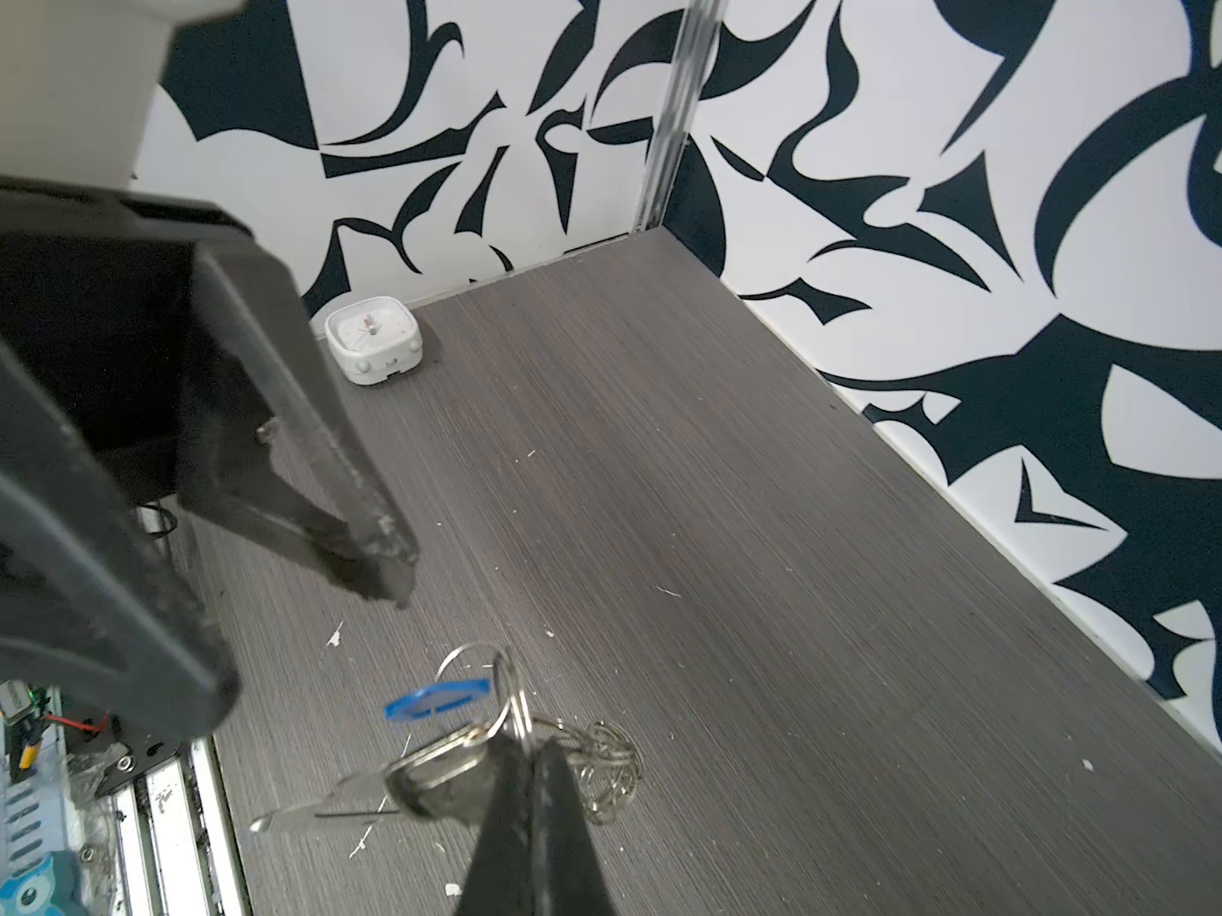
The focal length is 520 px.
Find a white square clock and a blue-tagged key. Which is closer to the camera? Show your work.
White square clock: pixel (374, 338), depth ~ 55.6 cm
Blue-tagged key: pixel (321, 805), depth ~ 36.8 cm
Depths: 36.8 < 55.6
Answer: blue-tagged key
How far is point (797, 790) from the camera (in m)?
0.399
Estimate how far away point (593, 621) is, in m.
0.455
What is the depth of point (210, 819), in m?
0.358
